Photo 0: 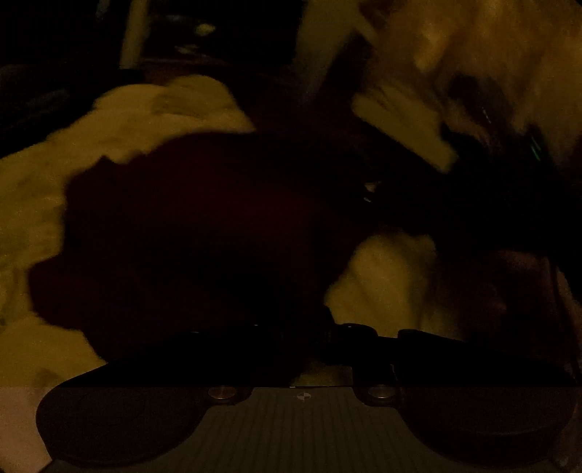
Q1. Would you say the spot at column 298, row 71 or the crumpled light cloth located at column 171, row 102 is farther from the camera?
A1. the spot at column 298, row 71

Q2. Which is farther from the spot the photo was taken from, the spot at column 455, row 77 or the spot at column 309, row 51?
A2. the spot at column 309, row 51

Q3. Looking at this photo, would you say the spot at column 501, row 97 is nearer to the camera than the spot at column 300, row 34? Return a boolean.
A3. true

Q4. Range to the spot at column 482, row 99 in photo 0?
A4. 1.009 meters

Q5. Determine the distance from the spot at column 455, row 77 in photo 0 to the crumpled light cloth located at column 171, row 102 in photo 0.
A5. 1.408 meters

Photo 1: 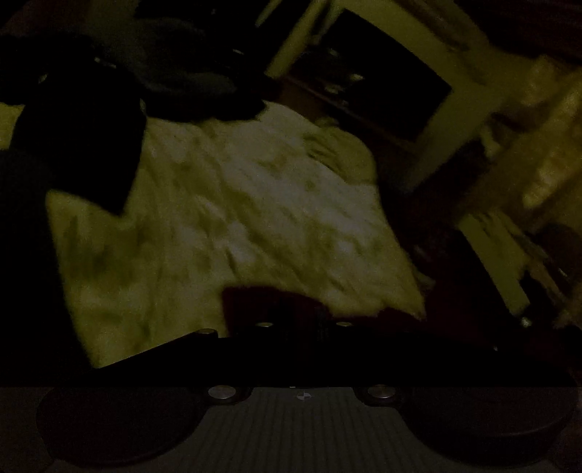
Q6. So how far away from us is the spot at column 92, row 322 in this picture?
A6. 0.190 meters

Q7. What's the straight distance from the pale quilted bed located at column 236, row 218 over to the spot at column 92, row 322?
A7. 0.317 meters

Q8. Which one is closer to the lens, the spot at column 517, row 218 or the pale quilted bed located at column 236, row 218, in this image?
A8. the pale quilted bed located at column 236, row 218

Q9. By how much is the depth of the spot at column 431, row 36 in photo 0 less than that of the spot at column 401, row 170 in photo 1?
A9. 1.088 meters

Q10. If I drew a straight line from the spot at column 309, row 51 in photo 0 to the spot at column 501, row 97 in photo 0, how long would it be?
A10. 1.656 meters

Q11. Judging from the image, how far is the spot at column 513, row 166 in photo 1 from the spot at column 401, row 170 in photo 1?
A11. 0.961 meters

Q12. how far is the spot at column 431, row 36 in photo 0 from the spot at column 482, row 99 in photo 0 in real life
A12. 0.470 meters

